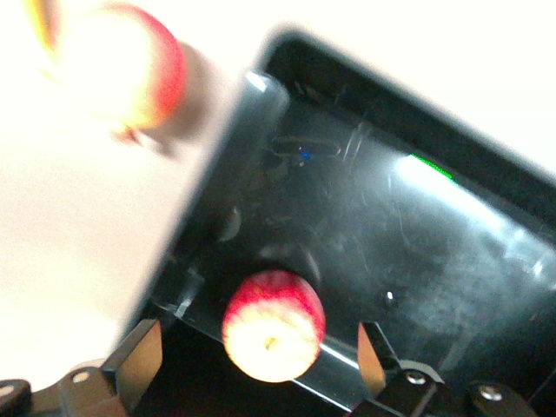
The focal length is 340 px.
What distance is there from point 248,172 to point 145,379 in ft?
0.540

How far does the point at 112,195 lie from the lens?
0.280 m

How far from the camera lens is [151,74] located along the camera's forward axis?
0.203 m

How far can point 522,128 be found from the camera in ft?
0.788

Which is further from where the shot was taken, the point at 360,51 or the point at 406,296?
the point at 406,296

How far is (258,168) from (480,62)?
176 millimetres

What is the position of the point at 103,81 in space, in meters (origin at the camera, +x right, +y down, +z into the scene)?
(-0.104, -0.077, 0.196)

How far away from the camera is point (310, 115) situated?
0.822 ft

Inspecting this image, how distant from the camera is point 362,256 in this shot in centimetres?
26.8

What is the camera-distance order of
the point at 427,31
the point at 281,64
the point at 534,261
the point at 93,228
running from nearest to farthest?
the point at 281,64 → the point at 427,31 → the point at 534,261 → the point at 93,228

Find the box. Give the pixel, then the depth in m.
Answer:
[417,226], 0.260 m

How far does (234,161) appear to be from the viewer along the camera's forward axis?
8.41 inches

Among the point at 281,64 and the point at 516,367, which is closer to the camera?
the point at 281,64

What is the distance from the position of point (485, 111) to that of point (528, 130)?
34 mm

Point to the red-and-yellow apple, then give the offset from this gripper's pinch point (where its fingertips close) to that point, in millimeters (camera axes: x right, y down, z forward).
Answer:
(274, 326), offset (6, 11, 51)

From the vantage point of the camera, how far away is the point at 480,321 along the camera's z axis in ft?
0.885

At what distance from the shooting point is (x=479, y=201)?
252 millimetres

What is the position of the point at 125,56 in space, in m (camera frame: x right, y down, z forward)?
(-0.090, -0.090, 0.193)

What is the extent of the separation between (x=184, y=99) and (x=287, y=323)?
182mm
